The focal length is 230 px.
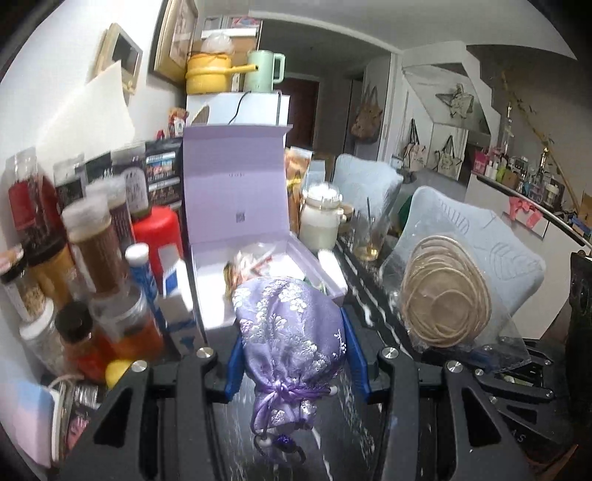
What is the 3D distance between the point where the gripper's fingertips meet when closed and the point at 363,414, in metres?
0.218

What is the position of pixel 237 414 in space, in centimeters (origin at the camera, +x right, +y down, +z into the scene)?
(-6.9, 19.9, 21.6)

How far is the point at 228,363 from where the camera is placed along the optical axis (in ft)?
0.240

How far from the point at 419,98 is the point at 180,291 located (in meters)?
2.515

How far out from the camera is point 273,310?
0.092m

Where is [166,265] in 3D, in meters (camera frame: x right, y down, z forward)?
(-0.201, 0.023, 0.314)

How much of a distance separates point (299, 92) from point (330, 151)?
1.236m

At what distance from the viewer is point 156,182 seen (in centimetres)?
35.8

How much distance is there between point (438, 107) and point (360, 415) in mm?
2712

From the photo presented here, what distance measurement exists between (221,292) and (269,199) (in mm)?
220

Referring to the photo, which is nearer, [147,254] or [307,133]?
[147,254]

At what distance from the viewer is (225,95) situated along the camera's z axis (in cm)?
85.9

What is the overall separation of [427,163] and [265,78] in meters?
1.955

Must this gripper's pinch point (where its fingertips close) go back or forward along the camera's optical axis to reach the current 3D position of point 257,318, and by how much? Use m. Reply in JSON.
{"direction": "back", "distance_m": 0.042}

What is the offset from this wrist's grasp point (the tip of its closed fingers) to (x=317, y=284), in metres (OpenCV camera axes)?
(0.043, 0.030, 0.294)

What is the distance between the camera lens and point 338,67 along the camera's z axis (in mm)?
2334

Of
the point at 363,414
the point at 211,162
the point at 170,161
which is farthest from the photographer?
the point at 211,162

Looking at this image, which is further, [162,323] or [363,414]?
[162,323]

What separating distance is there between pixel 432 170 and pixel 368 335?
264.4cm

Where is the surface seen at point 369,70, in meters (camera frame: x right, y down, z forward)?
(0.828, -2.007, 1.849)

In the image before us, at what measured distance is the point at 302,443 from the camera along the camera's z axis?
0.627ft

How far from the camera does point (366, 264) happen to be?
0.538m

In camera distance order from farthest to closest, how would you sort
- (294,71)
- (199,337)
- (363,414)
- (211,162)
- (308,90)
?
(308,90)
(294,71)
(211,162)
(199,337)
(363,414)

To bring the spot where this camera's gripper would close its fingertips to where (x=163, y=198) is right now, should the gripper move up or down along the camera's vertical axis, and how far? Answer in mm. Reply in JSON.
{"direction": "up", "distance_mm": 135}

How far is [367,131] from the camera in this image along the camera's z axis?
2032mm

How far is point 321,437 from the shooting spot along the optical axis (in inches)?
7.83
